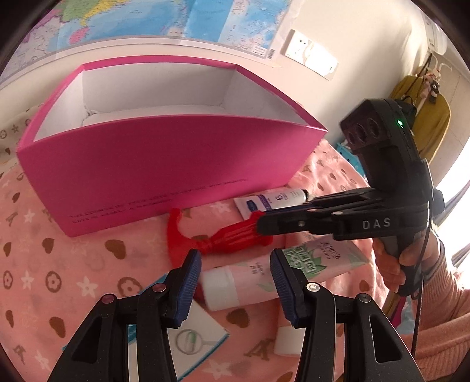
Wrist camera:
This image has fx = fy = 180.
- Which is nearer in depth, the open pink box @ column 164, row 173 or the surface at column 196, row 352?
= surface at column 196, row 352
- Between the surface at column 169, row 282 and the small white block @ column 289, row 340, what's closest to the camera?
= surface at column 169, row 282
- what depth is the blue-and-white leaflet @ column 194, row 344 at
Measure in m.
= 0.09
- the depth at the surface at column 337, row 215 in m?
= 0.11
- So how far away from us is the surface at column 351, row 93 in this picture in m?
= 0.54
- Estimate the distance from the camera to the surface at column 121, row 250. Measure in m.
= 0.13
- The surface at column 223, row 117 and the surface at column 211, row 205: how much farther off is the second one in m?
= 0.09
